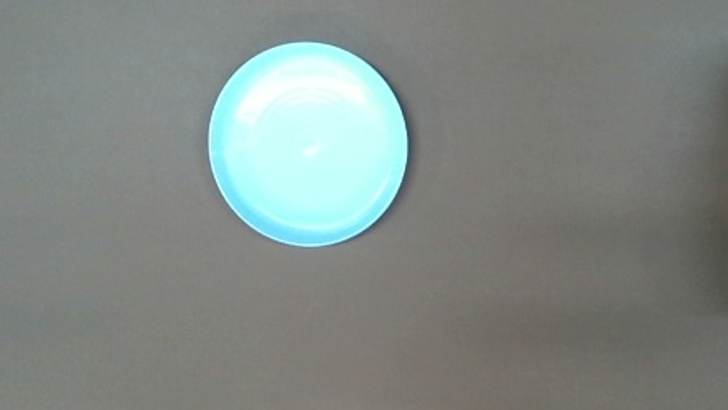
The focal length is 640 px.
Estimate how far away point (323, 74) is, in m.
0.585
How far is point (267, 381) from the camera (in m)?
0.655
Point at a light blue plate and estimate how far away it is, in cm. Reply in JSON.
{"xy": [308, 125], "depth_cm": 59.6}
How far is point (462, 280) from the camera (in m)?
0.623
